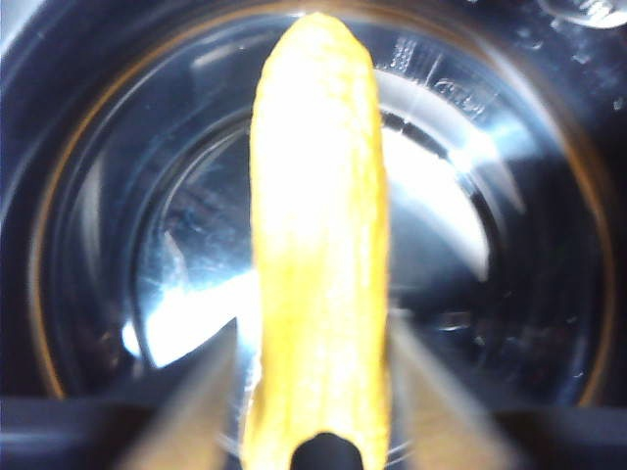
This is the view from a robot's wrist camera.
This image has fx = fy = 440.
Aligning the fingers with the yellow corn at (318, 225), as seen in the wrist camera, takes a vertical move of 3.6 centimeters up.
